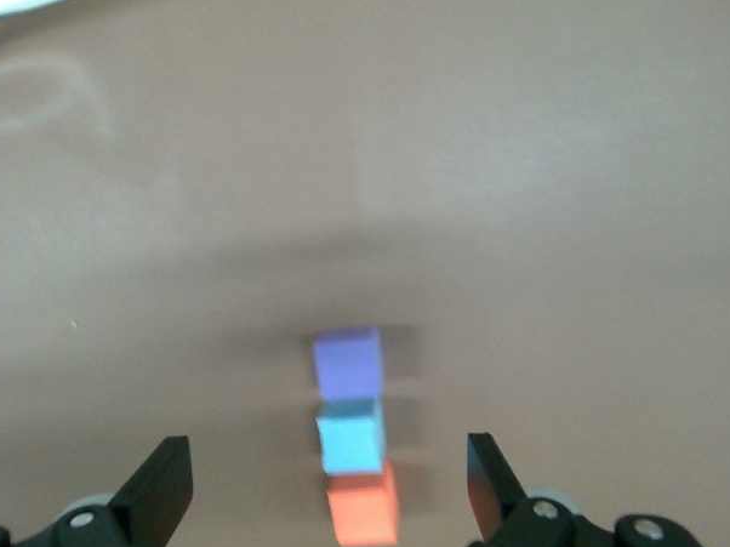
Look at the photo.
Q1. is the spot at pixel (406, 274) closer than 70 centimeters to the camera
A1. yes

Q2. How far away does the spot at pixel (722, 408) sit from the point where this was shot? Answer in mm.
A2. It's about 499 millimeters away.

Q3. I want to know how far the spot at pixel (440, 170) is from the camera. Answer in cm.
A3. I'd estimate 49.5 centimeters.

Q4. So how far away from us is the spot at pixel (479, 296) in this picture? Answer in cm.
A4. Roughly 51.2 centimeters from the viewpoint.

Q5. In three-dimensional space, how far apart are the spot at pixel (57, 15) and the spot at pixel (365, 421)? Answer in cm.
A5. Just about 56.4 centimeters.

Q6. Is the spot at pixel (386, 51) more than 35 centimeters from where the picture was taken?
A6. yes

